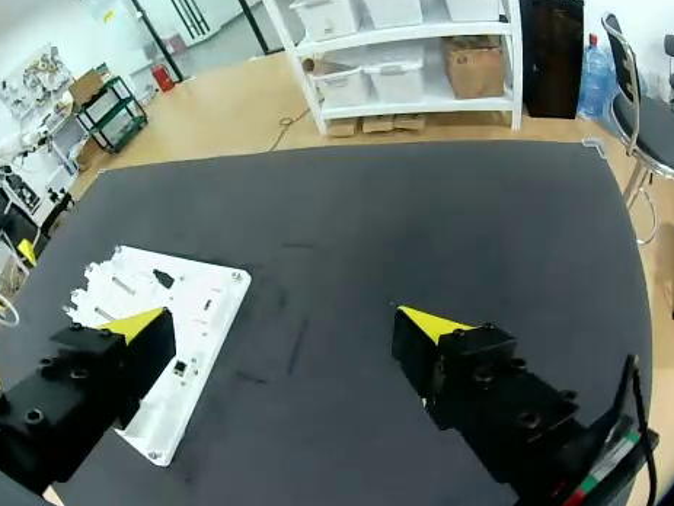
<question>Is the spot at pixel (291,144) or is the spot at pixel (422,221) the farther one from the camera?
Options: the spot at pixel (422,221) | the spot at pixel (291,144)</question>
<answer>the spot at pixel (291,144)</answer>
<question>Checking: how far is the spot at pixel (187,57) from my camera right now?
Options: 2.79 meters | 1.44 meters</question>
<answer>2.79 meters</answer>
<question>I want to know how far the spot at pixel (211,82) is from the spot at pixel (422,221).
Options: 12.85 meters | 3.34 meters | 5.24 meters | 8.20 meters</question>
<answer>3.34 meters</answer>
